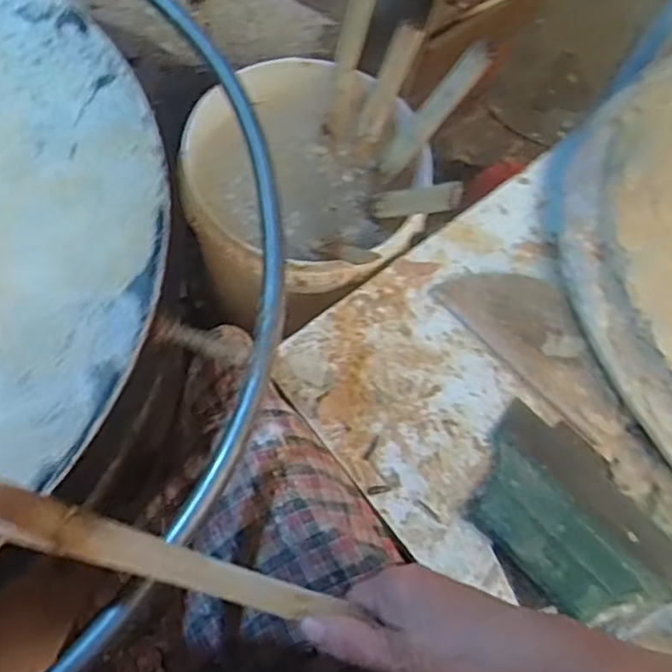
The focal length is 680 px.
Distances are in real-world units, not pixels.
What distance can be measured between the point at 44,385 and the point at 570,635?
35.0cm

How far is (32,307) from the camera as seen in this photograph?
472 millimetres

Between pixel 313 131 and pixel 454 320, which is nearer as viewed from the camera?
pixel 454 320

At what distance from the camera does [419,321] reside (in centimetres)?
72.0

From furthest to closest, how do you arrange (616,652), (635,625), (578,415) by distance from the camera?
(578,415)
(635,625)
(616,652)

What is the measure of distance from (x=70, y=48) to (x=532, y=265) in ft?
1.703

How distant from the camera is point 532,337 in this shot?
0.723 m

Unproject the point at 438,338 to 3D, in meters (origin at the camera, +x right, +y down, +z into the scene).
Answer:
(0.104, 0.002, 0.719)

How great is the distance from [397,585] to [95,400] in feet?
0.747

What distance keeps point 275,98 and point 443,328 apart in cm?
34.9

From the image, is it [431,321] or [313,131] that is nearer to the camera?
[431,321]

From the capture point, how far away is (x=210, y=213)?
728mm

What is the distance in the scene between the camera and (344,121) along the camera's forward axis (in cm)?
82.9

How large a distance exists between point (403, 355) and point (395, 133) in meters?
0.288

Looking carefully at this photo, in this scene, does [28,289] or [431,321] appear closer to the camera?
[28,289]

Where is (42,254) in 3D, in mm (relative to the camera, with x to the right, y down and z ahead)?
(-218, -60, 488)

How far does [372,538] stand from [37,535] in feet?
0.881

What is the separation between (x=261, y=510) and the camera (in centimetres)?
53.0

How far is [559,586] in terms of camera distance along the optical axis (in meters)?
0.631

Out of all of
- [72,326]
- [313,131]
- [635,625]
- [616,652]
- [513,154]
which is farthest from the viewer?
[513,154]

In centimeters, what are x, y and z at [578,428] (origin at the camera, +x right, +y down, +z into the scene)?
(23.2, 8.7, 69.6)

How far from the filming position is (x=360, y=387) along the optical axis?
686 mm

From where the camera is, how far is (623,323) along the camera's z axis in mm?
710
